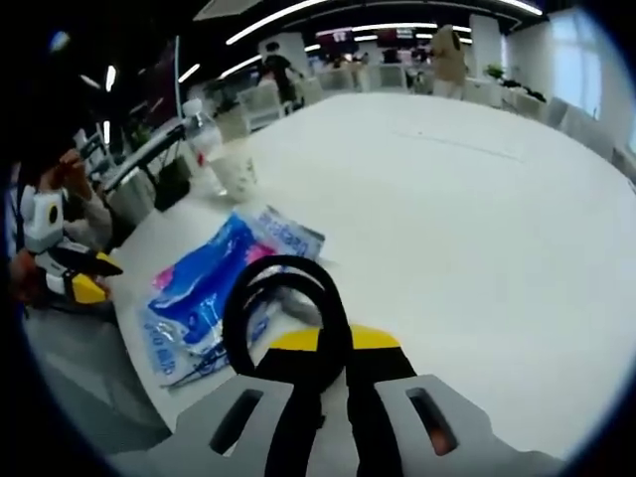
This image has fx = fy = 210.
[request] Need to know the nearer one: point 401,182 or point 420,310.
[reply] Point 420,310
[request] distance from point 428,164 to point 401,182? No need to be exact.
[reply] 71 millimeters
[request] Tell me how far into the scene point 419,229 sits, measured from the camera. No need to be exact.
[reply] 197 millimeters
